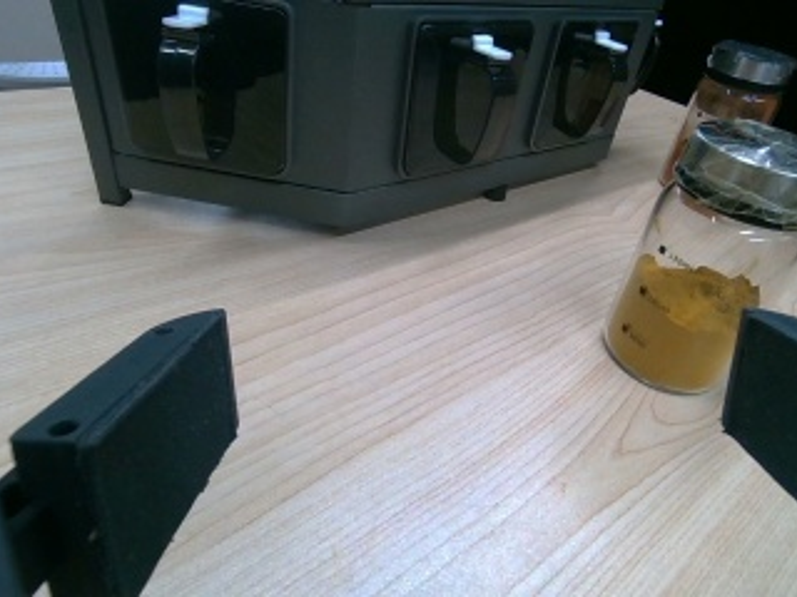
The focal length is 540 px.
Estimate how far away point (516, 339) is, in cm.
25.8
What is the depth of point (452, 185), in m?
0.34
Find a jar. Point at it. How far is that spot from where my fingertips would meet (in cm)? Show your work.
Where the fingertips would meet: pixel (467, 335), depth ≈ 11.4 cm
Jar: pixel (740, 210), depth ≈ 19.5 cm
Ahead = object depth - fingertip depth = 19.5 - 11.4 = 8.1 cm
Right of the fingertips ≈ 10.6 cm
Down from the fingertips ≈ -4.0 cm
Distance = sqrt(ahead^2 + right^2 + down^2) = sqrt(8.1^2 + 10.6^2 + (-4.0)^2) = 13.9 cm
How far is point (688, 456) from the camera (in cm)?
21.3
